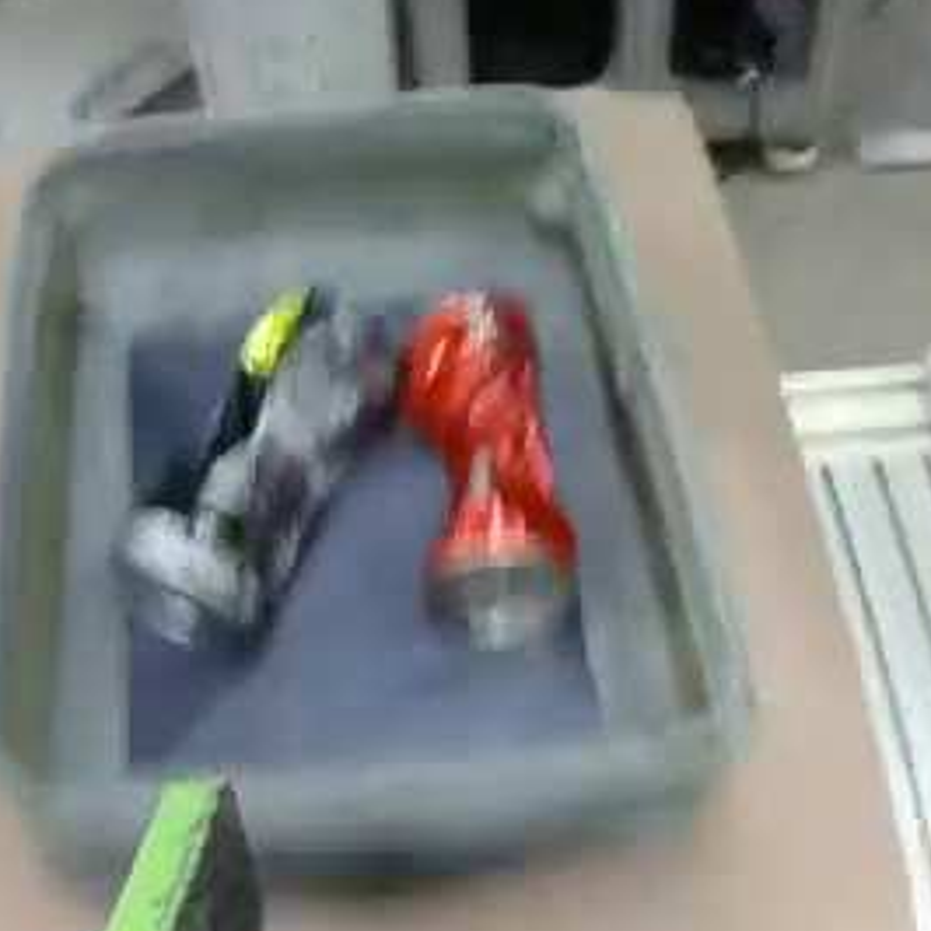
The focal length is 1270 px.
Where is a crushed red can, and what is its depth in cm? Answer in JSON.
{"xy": [502, 565], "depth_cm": 40.4}
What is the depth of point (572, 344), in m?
0.50
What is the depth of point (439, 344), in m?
0.46
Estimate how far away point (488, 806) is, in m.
0.33
